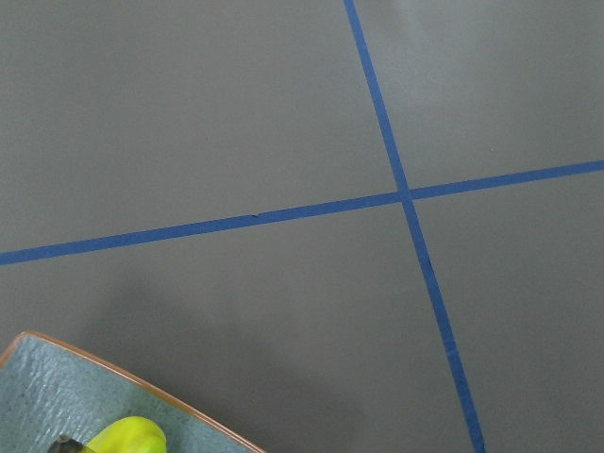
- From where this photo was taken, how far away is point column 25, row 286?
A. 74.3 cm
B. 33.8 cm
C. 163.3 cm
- B.
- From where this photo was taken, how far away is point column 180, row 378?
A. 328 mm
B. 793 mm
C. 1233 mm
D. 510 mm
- A.
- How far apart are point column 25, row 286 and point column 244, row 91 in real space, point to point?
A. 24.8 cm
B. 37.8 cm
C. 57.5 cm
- A.
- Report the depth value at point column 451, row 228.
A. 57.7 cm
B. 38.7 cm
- B.
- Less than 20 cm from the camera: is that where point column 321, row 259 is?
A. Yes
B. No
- B.
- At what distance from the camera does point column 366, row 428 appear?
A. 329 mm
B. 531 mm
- A.
